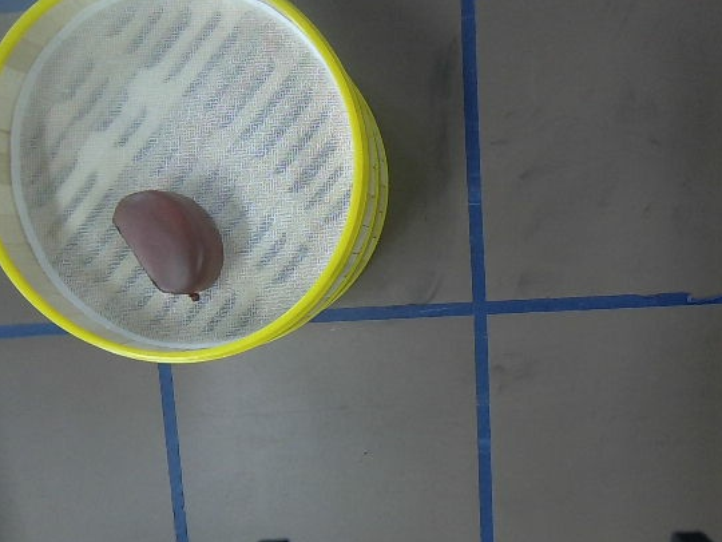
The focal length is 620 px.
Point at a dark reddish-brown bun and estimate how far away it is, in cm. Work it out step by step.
Position in the image: (169, 241)
Edges: (143, 191), (207, 288)
Span in pixels = sqrt((207 - 143)^2 + (288 - 191)^2) = 116 px
True span ≈ 6.5 cm
Distance from the camera = focal length * true span / span in pixels = 620 * 6.5 / 116 = 34.7 cm
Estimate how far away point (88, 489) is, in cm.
49.2
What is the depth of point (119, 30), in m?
0.36
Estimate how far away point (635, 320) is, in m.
0.46
